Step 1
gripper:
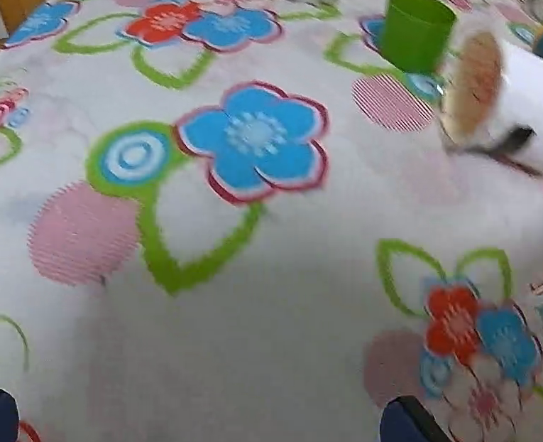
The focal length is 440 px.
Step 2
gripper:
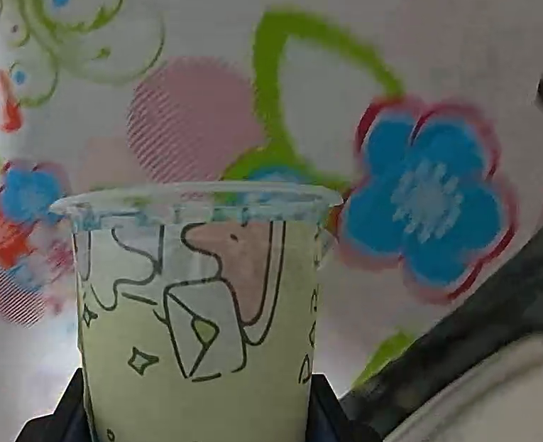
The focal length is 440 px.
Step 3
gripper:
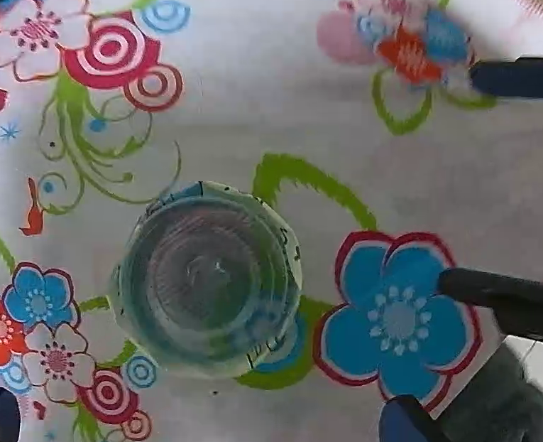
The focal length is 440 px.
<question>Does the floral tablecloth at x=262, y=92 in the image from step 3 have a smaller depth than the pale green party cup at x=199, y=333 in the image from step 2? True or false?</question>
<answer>false</answer>
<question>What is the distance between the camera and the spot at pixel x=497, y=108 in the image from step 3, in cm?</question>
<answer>22.6 centimetres</answer>
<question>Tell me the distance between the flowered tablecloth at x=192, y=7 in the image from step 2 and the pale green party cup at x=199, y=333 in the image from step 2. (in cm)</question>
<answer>13.2 centimetres</answer>
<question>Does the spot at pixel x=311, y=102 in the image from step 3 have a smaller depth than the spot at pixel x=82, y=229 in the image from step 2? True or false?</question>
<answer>false</answer>
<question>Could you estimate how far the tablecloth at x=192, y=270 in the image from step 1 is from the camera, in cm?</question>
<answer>18.8 centimetres</answer>
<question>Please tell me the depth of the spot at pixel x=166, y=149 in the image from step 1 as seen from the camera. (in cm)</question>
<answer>22.9 centimetres</answer>
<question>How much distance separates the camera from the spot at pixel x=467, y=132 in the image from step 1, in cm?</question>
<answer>23.5 centimetres</answer>
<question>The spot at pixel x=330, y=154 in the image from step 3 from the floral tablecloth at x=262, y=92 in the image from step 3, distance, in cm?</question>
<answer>4.7 centimetres</answer>
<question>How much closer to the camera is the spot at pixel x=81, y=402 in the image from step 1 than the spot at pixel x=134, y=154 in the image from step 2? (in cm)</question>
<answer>3.0 centimetres</answer>
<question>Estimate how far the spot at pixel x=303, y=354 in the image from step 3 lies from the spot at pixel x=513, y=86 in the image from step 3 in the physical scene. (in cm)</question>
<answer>16.0 centimetres</answer>
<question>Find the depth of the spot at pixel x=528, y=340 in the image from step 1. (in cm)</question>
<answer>18.2 centimetres</answer>
